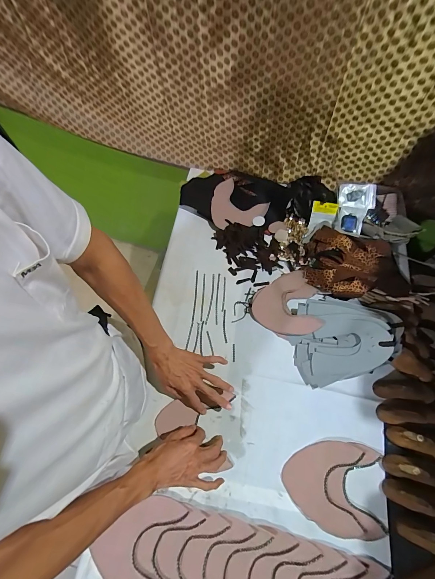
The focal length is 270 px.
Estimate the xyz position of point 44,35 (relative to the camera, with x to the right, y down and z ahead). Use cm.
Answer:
(-48.6, -71.1, 78.0)

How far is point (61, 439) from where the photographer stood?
27.7 cm

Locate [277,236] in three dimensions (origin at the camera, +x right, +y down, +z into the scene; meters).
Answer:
(0.171, -0.152, 0.802)

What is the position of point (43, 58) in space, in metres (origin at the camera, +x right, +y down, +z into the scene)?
(-0.524, -0.693, 0.835)

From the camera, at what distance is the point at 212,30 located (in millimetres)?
675

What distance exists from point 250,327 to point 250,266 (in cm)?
17.9

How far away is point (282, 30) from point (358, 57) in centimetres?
18.6

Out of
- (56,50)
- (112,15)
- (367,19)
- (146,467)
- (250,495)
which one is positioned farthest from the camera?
(56,50)

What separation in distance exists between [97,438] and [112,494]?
122mm

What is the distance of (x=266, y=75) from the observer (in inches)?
28.97

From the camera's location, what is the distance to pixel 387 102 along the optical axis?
720 millimetres

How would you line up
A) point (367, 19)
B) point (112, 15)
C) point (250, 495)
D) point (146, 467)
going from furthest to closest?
point (112, 15), point (367, 19), point (250, 495), point (146, 467)

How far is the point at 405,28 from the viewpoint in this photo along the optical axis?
1.941ft

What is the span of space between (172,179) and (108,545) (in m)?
1.167

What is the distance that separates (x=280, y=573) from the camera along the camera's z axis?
49.2 centimetres

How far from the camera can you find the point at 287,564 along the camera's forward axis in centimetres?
49.8

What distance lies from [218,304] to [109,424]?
15.88 inches

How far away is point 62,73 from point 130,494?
1139mm

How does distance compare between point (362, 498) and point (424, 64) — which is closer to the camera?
point (362, 498)

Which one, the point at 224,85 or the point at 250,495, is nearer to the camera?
the point at 250,495

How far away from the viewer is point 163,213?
1364 mm

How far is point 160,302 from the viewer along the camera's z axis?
2.280 ft

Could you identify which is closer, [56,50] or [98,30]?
[98,30]
